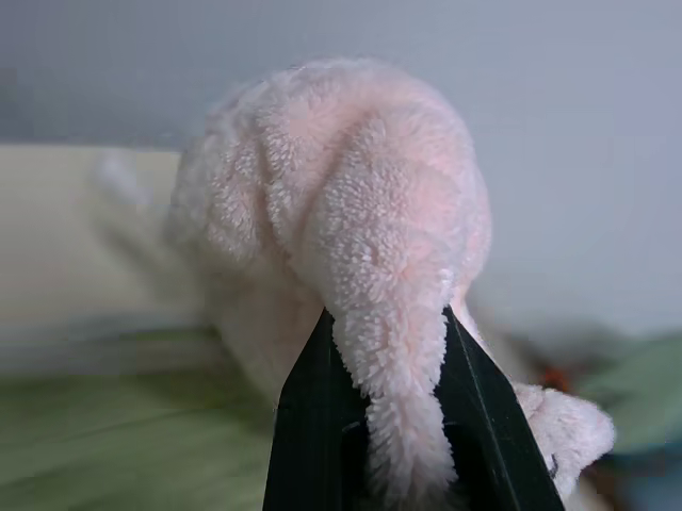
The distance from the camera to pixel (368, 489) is 58 mm.
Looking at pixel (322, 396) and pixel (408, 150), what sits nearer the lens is pixel (322, 396).
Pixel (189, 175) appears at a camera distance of 103 mm.
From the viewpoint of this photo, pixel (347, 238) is 70 mm away.
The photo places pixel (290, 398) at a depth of 60 mm.
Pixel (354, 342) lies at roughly 64 mm from the camera.
